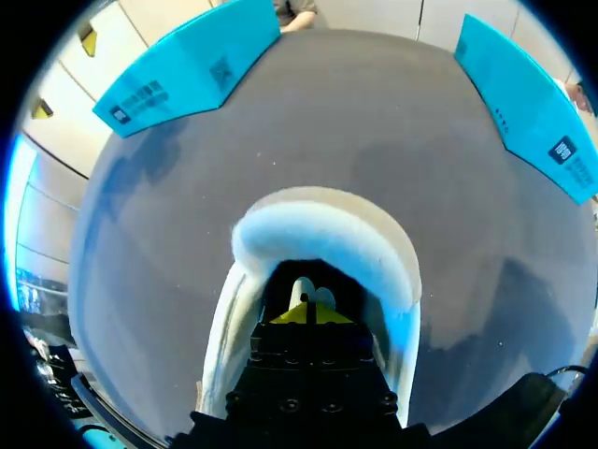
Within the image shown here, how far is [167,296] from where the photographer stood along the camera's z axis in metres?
0.16

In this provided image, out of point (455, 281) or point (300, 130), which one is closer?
point (455, 281)

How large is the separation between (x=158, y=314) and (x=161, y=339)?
29 mm

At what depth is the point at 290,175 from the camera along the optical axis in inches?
6.80

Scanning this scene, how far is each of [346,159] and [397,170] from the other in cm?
4.9

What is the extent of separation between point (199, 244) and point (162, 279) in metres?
0.07

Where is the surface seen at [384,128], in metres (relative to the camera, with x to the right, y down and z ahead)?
(0.075, -0.105, 0.175)

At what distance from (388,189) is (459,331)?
0.14 metres

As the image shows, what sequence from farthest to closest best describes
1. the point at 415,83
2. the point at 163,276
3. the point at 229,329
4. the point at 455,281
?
the point at 415,83
the point at 163,276
the point at 455,281
the point at 229,329

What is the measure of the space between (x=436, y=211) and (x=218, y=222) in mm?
199

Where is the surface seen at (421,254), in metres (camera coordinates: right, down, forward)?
(0.089, 0.020, 0.141)

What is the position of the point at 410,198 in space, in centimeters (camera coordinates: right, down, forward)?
(8.5, -2.7, 15.4)

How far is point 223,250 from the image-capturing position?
0.16m

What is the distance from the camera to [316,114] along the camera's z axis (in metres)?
0.19

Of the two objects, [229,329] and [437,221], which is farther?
[437,221]

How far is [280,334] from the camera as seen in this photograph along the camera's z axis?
0.238ft

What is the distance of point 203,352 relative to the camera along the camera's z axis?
0.460 ft

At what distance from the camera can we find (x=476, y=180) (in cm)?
14.9

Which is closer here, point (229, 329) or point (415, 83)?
point (229, 329)

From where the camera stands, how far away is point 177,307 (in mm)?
154

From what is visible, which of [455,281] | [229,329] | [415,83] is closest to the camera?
[229,329]

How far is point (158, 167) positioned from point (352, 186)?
0.27 meters

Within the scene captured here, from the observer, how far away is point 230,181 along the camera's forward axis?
18.0 centimetres
